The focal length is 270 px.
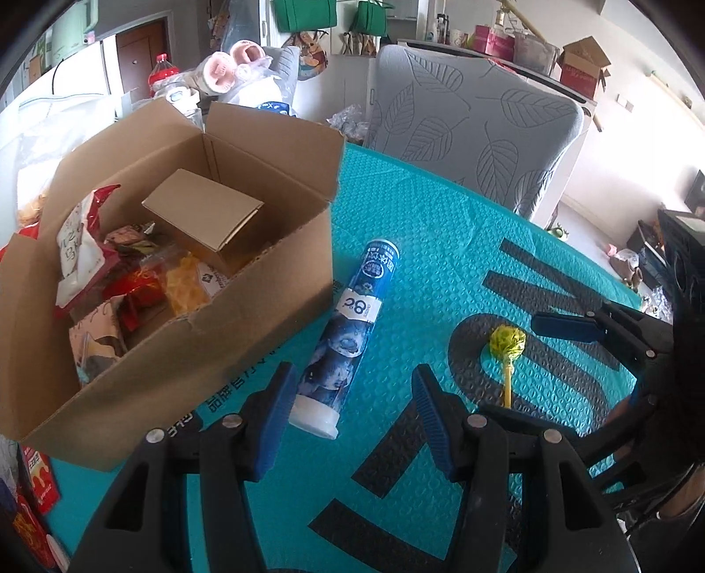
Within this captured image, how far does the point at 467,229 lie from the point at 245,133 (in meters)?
0.23

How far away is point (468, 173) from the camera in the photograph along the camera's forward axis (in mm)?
443

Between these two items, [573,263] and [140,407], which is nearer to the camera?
[140,407]

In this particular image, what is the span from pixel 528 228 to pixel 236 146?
0.33 meters

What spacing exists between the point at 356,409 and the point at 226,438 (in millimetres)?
101

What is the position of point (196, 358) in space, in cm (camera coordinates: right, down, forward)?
(-7.6, 3.0, 11.6)

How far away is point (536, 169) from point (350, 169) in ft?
1.10

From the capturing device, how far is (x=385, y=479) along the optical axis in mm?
128

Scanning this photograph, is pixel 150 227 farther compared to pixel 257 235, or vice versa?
pixel 150 227

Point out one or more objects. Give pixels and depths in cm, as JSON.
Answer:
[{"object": "blue tube", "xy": [353, 318], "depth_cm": 16.1}, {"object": "grey leaf-patterned chair", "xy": [476, 128], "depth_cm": 40.2}, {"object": "teal mat", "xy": [441, 247], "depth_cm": 24.4}, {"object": "open cardboard box", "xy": [176, 353], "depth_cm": 10.1}, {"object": "smaller closed carton", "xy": [207, 216], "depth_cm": 14.8}]

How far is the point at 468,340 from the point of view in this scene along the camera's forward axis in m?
0.18

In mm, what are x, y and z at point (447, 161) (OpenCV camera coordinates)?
(188, -266, 458)

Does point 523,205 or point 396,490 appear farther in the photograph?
point 523,205

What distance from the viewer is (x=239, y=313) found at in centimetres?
12.1

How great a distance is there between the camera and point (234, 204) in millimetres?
152

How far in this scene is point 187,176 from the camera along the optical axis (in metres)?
0.16

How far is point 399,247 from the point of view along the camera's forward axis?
24.1 cm

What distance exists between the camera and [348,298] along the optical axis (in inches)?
6.71
